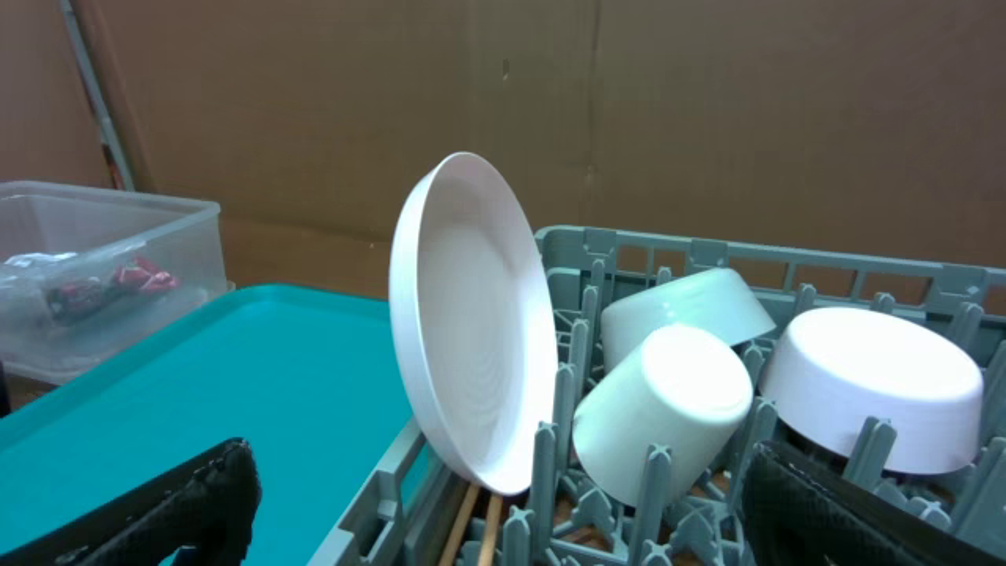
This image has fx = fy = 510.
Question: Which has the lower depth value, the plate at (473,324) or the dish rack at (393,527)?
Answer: The dish rack, I think.

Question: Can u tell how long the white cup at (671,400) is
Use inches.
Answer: That's around 4.0 in.

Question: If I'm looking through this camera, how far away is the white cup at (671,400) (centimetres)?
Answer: The depth is 22.9 cm.

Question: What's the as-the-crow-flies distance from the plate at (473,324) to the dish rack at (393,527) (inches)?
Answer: Roughly 4.9 in.

